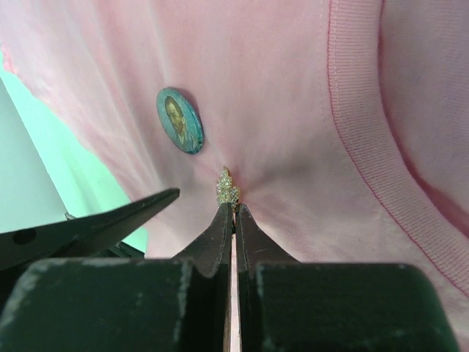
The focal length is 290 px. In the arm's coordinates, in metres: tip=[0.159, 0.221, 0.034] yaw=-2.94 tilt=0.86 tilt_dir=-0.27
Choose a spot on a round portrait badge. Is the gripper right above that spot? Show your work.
Round portrait badge: pixel (179, 119)
Where the gripper would land: (254, 199)
Offset right in the image ~ -0.056 m
Offset up in the image ~ 0.033 m
Image right, in the arm's axes = (cos(yaw), sin(yaw)) = (cos(-2.94), sin(-2.94)) = (-0.980, -0.200)
Image up, in the arm's axes = (-sin(yaw), cos(yaw)) = (0.200, -0.980)
Move = offset right * image right + offset up * image up = -0.056 * (-0.980, -0.200) + 0.033 * (0.200, -0.980) = (0.061, -0.021) m
Goal = tip + move = (0.159, 0.221) + (0.061, -0.021) = (0.220, 0.200) m
Length of the move = sqrt(0.061**2 + (-0.021)**2) = 0.065 m
Lined up (within 0.02 m)? 0.065 >= 0.02, so no
